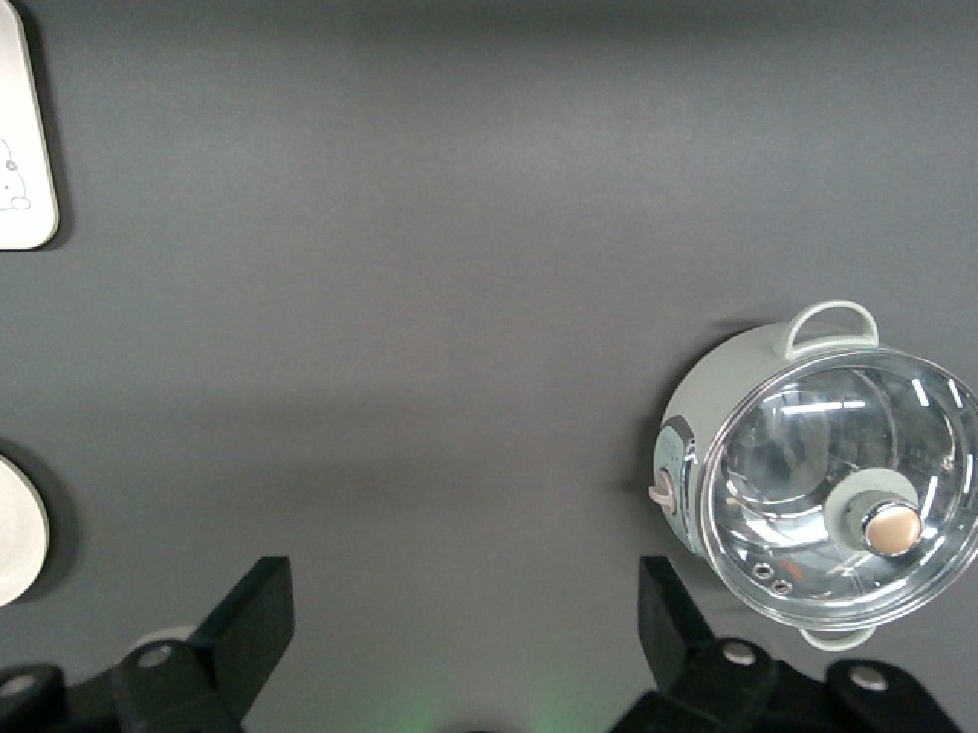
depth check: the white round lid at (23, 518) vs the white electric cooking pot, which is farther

the white round lid

